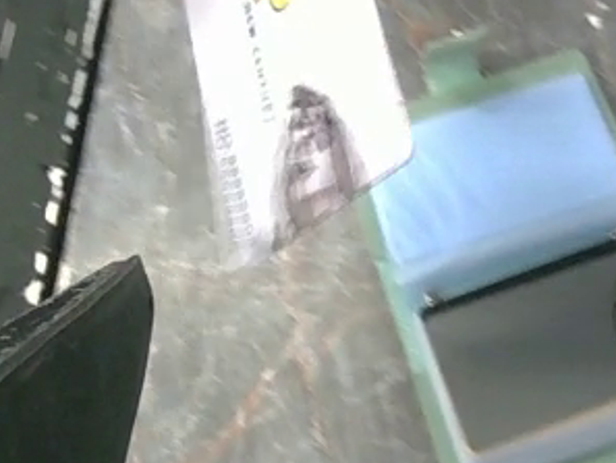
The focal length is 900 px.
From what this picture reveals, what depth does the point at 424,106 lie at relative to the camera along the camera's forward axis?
1.147ft

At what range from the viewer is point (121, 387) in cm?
13.6

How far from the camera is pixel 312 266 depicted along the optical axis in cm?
34.2

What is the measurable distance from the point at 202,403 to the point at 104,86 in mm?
144

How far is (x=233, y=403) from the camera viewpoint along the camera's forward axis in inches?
12.98

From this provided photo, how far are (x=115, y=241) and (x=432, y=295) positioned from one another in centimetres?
12.8

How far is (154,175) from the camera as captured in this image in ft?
1.209

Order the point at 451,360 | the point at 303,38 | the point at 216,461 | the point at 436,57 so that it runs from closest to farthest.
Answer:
the point at 303,38 → the point at 451,360 → the point at 216,461 → the point at 436,57

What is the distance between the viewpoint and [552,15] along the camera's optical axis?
36.0 centimetres

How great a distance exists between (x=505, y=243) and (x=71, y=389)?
0.229 m

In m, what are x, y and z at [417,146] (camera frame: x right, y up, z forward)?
(0.043, 0.033, 0.342)

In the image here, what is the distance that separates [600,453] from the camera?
0.944ft

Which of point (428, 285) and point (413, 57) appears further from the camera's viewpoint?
point (413, 57)

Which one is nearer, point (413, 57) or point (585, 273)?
point (585, 273)

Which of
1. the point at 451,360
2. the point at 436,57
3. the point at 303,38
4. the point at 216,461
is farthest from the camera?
the point at 436,57

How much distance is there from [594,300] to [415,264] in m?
0.064

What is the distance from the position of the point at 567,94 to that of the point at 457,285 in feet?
0.289

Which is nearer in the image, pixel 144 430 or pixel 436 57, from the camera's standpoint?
pixel 144 430

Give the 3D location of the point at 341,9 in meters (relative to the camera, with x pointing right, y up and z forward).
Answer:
(0.005, 0.033, 0.132)

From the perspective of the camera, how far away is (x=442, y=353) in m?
0.304

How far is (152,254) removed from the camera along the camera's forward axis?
1.168ft

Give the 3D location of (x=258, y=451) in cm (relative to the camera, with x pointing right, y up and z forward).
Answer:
(-1.6, -7.7, 32.2)

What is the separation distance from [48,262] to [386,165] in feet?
0.868
